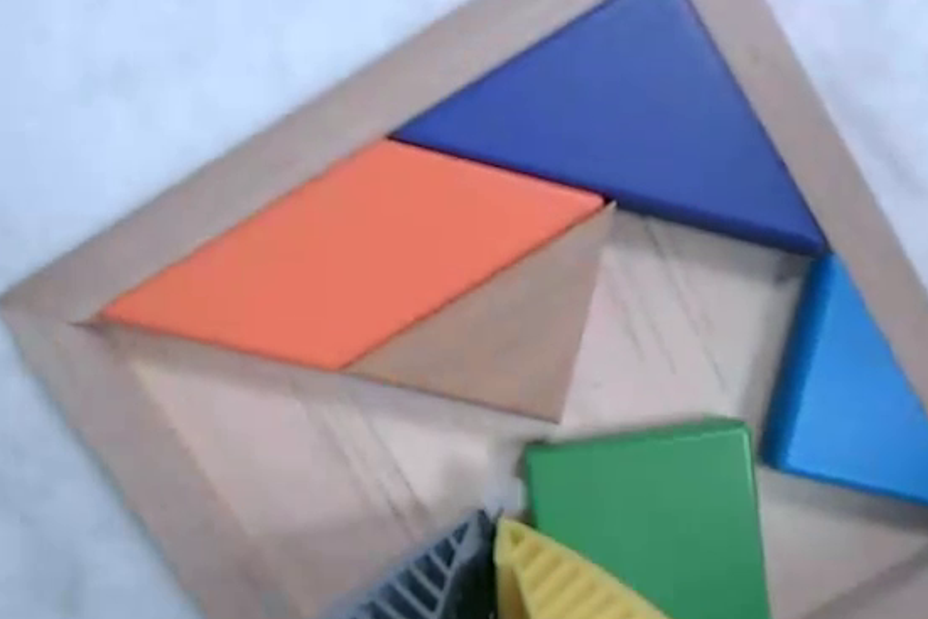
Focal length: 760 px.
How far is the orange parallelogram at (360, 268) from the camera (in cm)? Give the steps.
True span ≈ 2.5 cm
Opposite edges: (307, 182), (399, 332)
Apparent span = √((399 - 307)² + (332 - 182)²) = 176 px
Depth = focal length × true span / apparent span = 760 × 2.5 / 176 = 10.8 cm
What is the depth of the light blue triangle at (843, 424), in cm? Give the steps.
True span ≈ 2.5 cm
Opposite edges: (772, 466), (911, 386)
Apparent span = √((911 - 772)² + (466 - 386)²) = 160 px
Depth = focal length × true span / apparent span = 760 × 2.5 / 160 = 11.9 cm
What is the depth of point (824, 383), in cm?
11.7
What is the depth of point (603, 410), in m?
0.12
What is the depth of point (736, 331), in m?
0.12
